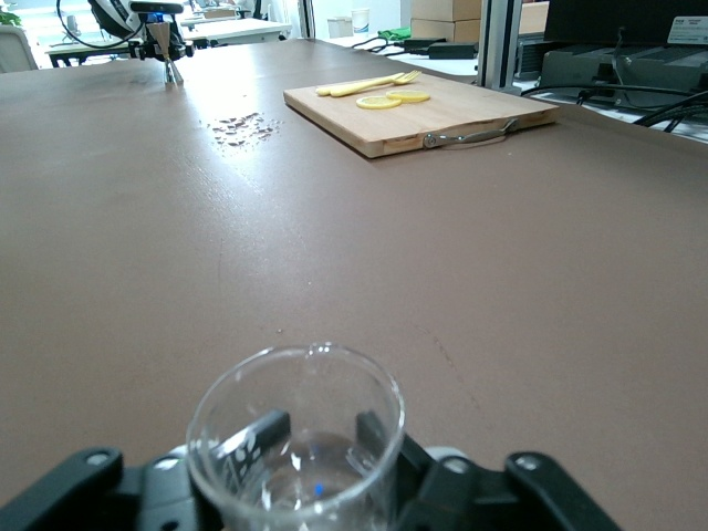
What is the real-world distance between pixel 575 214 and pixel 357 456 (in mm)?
244

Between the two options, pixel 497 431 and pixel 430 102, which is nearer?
pixel 497 431

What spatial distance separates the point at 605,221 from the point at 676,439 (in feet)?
0.569

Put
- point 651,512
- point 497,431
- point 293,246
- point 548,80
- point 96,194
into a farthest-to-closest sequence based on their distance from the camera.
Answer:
point 548,80
point 96,194
point 293,246
point 497,431
point 651,512

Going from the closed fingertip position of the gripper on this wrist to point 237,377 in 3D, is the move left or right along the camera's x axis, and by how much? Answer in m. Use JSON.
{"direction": "left", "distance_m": 0.029}

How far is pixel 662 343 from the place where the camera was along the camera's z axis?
192 mm

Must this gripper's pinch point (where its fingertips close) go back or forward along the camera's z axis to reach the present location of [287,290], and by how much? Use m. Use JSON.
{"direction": "forward", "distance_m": 0.084}

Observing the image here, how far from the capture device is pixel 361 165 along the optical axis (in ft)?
1.358

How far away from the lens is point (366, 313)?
0.737ft

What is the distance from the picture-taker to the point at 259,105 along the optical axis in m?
0.678

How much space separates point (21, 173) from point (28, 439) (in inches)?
16.58

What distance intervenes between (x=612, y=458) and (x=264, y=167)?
37.2cm

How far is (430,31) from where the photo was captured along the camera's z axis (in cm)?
117.3

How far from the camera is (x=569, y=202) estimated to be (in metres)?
0.316

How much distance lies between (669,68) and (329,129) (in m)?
0.386

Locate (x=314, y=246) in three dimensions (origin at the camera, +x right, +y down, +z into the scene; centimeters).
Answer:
(-2.8, -1.4, 28.8)

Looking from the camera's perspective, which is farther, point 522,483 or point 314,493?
point 314,493

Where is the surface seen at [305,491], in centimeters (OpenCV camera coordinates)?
(-1.6, 7.1, 13.4)

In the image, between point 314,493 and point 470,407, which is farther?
point 470,407

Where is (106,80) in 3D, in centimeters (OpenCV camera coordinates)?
(-62.5, -46.8, 106.0)

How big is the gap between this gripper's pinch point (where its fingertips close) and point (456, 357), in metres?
0.066

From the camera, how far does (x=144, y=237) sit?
31.6 cm

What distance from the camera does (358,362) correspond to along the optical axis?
16.0 cm

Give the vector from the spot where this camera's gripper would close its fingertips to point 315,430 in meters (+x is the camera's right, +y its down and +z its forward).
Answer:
(-0.003, -0.005, -0.021)

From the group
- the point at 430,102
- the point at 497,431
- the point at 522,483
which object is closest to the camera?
the point at 522,483

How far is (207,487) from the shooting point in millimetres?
95

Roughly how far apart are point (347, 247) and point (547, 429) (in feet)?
0.538
